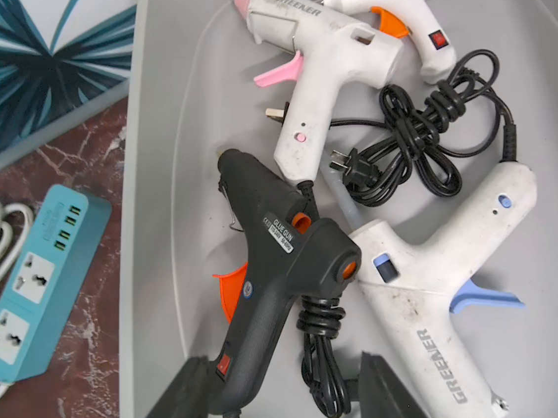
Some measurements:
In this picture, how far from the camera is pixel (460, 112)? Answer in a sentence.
The photo places pixel (460, 112) at a depth of 0.233 metres.
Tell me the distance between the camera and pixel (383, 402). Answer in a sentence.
The photo places pixel (383, 402) at a depth of 0.078 metres.
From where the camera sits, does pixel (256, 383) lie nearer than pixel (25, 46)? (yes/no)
Yes.
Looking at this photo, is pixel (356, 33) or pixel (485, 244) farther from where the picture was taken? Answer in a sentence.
In terms of distance to the camera, between pixel (356, 33) and pixel (485, 244) the larger belongs to pixel (356, 33).
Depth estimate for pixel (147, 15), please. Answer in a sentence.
From the lens, pixel (147, 15) is about 0.248 metres away.
